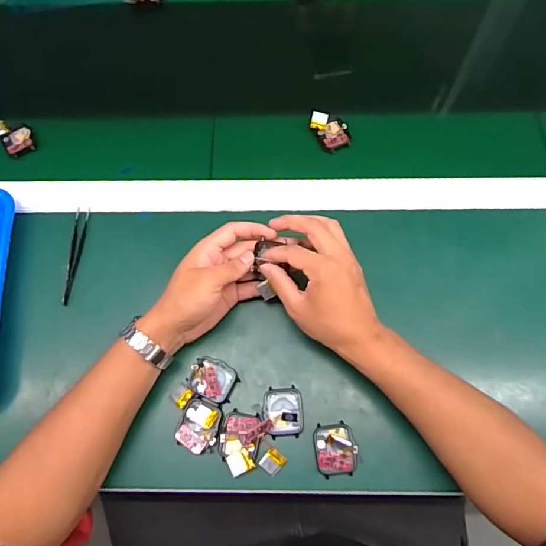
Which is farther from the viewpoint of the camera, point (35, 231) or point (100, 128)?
point (100, 128)

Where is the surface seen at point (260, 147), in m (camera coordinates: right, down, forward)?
(-0.016, -0.164, 0.591)

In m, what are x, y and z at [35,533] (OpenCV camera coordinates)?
(-0.193, 0.212, 0.368)

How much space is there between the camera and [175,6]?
0.640 meters

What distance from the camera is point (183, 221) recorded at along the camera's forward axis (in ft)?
1.718

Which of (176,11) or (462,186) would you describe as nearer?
(462,186)

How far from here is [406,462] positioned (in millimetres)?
423

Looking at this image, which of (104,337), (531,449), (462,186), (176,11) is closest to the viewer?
(531,449)

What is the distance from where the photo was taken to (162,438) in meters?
0.435

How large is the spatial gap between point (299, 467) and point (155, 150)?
0.405m

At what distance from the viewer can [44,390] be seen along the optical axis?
461mm

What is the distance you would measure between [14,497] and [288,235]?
326mm

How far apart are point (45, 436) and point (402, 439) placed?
32.0cm

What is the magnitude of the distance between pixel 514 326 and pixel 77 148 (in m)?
0.549

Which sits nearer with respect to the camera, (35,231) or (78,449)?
(78,449)

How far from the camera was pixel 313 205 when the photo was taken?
53.6cm

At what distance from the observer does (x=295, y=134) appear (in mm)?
592

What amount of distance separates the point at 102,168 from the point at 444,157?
1.406 feet

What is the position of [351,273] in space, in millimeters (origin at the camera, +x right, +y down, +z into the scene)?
(71, 1, 409)

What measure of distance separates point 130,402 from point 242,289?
0.154 m

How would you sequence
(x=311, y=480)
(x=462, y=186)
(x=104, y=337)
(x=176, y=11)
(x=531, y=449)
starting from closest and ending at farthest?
(x=531, y=449) → (x=311, y=480) → (x=104, y=337) → (x=462, y=186) → (x=176, y=11)

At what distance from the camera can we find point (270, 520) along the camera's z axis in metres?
0.570

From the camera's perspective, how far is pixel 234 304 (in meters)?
0.473
